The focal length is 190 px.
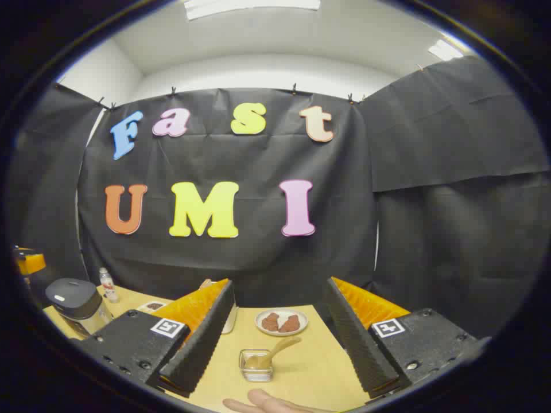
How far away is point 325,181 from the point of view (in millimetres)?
929

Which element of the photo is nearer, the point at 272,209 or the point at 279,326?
the point at 279,326

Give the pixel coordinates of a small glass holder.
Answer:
[255, 365]

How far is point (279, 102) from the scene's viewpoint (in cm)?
102.3

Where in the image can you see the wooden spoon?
[279,346]

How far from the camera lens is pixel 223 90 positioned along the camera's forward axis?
96.1 centimetres

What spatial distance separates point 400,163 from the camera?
2.568 ft

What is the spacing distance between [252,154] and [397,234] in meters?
0.90

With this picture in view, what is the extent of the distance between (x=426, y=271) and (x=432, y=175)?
498mm

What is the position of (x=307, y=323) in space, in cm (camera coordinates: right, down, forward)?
(12.5, 52.3, 58.0)

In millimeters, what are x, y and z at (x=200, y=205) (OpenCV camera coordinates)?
(-367, -9, 847)

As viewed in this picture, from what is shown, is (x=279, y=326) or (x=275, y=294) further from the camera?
(x=275, y=294)

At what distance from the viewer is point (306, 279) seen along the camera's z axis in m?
0.86

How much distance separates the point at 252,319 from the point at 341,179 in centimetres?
91.0

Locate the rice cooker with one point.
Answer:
(76, 304)

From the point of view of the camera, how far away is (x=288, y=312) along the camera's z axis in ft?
2.25

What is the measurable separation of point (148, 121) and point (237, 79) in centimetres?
73.5

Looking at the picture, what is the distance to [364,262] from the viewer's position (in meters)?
0.90

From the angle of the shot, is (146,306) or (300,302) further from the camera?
(300,302)

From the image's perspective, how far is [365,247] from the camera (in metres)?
0.91
